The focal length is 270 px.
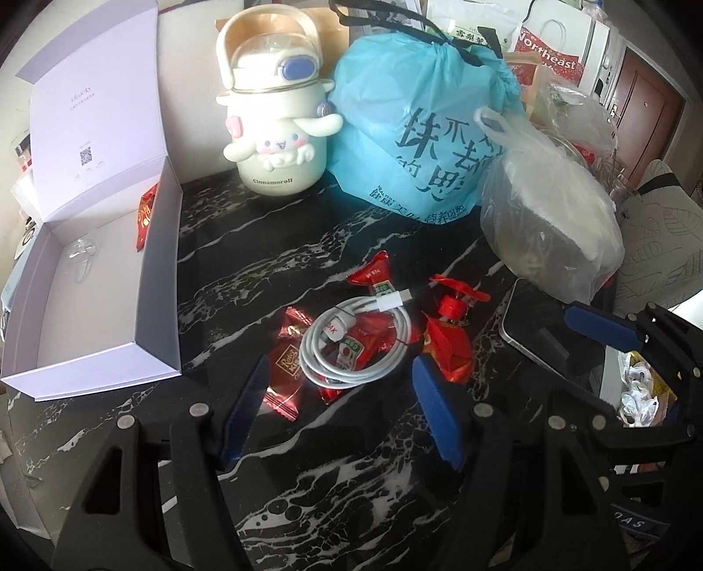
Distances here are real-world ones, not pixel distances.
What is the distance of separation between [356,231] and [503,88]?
207 millimetres

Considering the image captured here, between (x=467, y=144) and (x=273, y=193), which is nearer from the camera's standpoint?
(x=467, y=144)

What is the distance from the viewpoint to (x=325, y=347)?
6.24 inches

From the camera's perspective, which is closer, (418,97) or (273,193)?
(418,97)

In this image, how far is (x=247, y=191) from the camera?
0.28 m

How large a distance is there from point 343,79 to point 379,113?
5.1 centimetres

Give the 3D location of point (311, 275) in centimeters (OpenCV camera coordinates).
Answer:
(-2.5, -0.6, 22.0)

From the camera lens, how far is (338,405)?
0.17 meters

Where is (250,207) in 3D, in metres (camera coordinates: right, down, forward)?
(-0.097, -0.079, 0.264)

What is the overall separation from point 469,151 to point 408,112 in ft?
0.18

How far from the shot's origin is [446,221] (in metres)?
0.26

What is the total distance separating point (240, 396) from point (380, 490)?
0.399ft

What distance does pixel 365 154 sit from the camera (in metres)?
0.23

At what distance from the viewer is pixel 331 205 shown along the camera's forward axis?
268 millimetres

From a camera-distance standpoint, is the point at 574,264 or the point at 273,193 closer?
the point at 574,264

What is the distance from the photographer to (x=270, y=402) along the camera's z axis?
158 mm

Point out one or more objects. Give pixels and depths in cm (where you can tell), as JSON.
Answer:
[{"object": "coiled white cable", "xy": [358, 341]}, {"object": "open lilac box", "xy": [158, 281], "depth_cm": 17.2}, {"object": "red snack packets", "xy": [382, 281], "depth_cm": 19.8}]

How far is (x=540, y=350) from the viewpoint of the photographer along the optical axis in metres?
0.18
